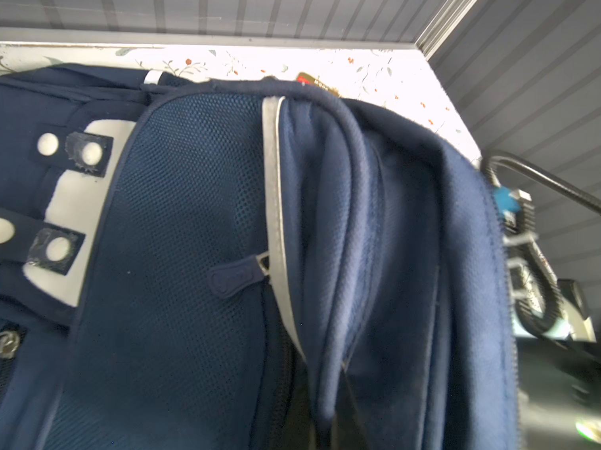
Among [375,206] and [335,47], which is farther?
[335,47]

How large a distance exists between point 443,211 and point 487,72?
0.683 m

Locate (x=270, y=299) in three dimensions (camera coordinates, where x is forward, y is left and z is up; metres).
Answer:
(0.093, 0.010, -0.024)

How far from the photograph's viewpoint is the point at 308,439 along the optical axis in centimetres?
6.5

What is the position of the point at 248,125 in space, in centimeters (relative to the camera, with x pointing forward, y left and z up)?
(10.2, 1.9, 3.5)

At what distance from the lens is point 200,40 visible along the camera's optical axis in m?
0.409

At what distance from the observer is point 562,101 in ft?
1.534

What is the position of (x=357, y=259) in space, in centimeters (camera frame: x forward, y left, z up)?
(7.2, -1.6, -0.9)

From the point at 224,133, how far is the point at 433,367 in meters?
0.105

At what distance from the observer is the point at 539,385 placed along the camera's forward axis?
0.403 ft

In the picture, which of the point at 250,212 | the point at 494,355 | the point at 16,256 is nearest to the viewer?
the point at 494,355

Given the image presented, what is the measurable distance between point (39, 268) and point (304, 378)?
0.235m

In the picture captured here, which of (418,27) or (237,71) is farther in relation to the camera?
(418,27)

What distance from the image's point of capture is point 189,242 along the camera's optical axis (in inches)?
4.48

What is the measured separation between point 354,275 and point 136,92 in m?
0.317

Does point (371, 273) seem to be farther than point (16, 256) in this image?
No

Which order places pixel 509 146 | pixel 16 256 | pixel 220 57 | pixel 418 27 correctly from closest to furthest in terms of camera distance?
pixel 16 256 < pixel 220 57 < pixel 509 146 < pixel 418 27

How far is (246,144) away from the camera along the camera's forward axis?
103 millimetres

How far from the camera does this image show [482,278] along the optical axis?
2.83 inches

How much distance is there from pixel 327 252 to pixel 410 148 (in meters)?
0.046

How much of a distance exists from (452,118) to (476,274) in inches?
24.22

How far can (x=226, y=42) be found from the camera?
427mm

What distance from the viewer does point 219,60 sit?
394 mm
